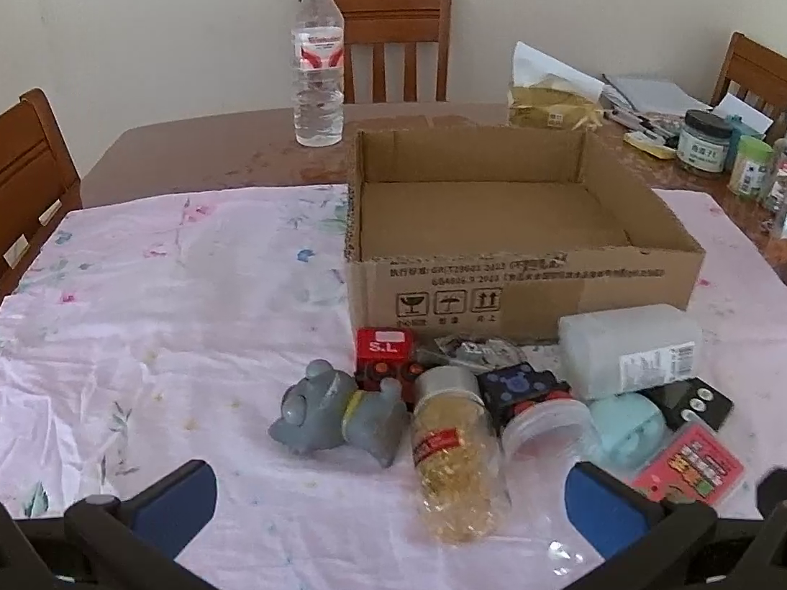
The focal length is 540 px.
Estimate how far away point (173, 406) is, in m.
0.327
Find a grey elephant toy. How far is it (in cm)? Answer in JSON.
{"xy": [327, 412], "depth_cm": 28.6}
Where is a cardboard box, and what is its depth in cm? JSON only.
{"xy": [471, 230], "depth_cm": 46.2}
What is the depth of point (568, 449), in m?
0.291
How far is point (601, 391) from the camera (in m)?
0.303
